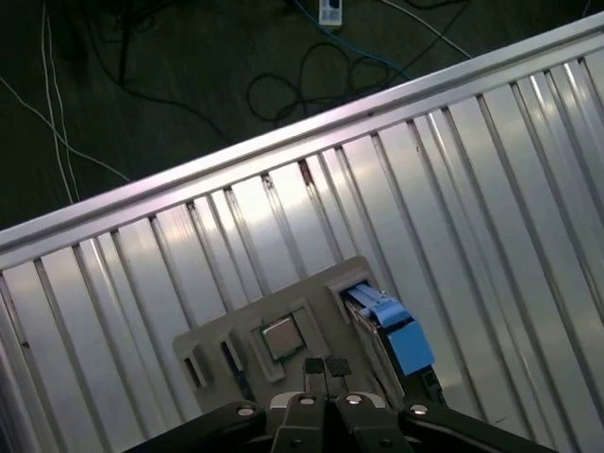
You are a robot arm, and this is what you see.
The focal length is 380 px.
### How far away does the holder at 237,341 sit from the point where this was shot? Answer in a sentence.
The holder at 237,341 lies at roughly 36.0 cm from the camera.

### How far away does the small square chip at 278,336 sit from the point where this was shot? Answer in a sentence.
The small square chip at 278,336 lies at roughly 35.6 cm from the camera.

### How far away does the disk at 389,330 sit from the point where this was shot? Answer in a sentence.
The disk at 389,330 lies at roughly 22.1 cm from the camera.

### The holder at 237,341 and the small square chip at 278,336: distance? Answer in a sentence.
In the real scene, the holder at 237,341 and the small square chip at 278,336 are separated by 4.1 cm, point to point.

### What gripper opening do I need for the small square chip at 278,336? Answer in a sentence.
Measured across, the small square chip at 278,336 comes to 3.2 cm.

